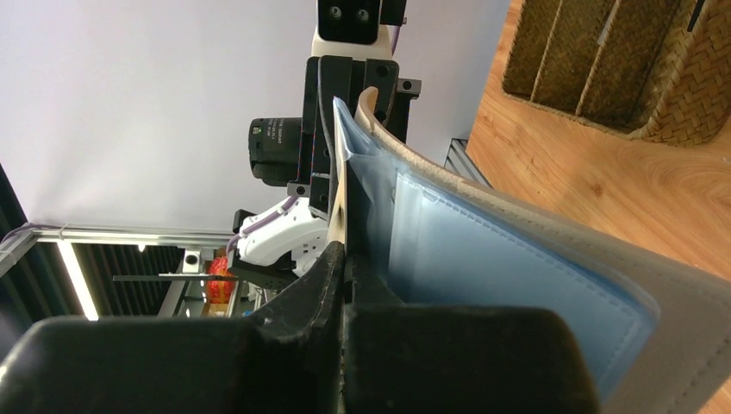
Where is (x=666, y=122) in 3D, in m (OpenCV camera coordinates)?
(0.234, -0.064, 0.281)

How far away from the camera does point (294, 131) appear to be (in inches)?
12.64

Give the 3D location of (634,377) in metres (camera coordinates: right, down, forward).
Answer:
(0.052, 0.033, 0.069)

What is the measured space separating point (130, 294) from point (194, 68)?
3473mm

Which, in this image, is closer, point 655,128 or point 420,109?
point 655,128

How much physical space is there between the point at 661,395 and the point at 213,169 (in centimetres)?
83.3

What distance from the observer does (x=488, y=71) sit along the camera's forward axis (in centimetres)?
73.4

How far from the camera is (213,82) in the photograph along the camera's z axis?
699 millimetres

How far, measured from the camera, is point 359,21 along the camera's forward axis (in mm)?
247

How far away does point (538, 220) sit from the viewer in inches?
3.17

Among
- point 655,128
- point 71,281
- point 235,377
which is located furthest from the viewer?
point 71,281

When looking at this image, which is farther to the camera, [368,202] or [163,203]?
[163,203]

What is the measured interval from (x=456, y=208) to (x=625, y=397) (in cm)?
5.2

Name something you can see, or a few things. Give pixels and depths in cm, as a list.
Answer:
- blue pockets [483, 259]: 9.2 cm

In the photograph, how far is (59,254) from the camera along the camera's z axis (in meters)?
2.575

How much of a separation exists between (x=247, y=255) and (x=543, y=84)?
428 mm

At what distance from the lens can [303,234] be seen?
46.0 cm

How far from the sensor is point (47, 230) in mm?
817
